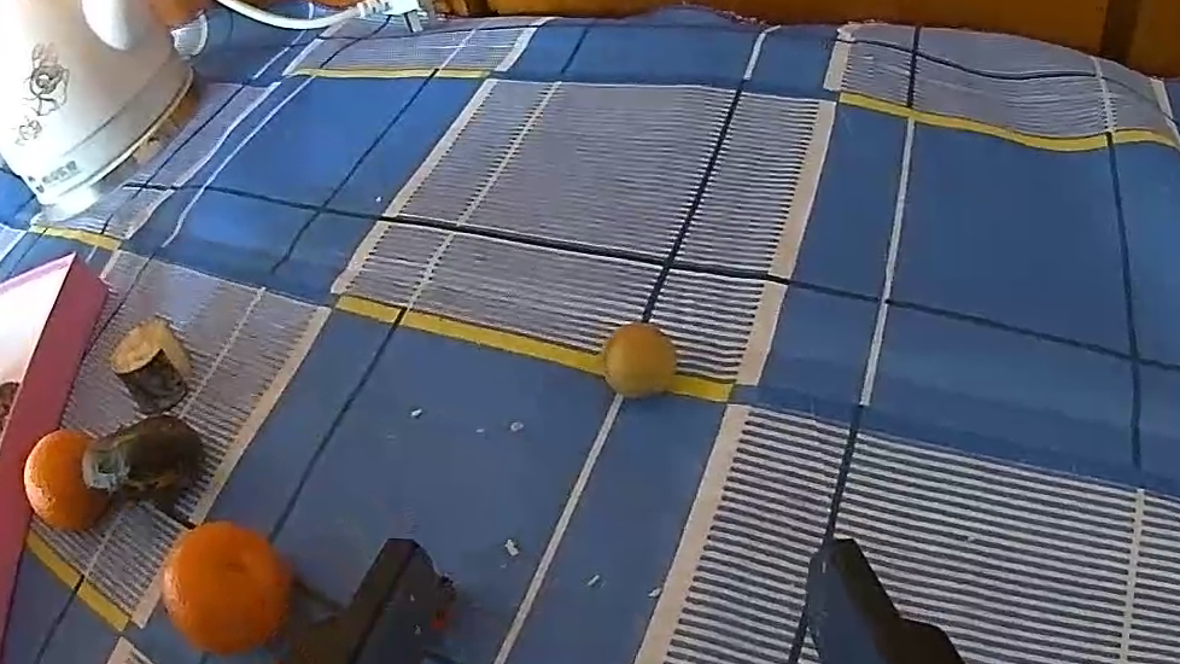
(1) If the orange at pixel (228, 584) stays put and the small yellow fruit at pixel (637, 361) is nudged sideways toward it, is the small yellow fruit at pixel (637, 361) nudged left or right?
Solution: left
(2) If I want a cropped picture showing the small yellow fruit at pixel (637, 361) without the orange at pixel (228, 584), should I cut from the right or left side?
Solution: left
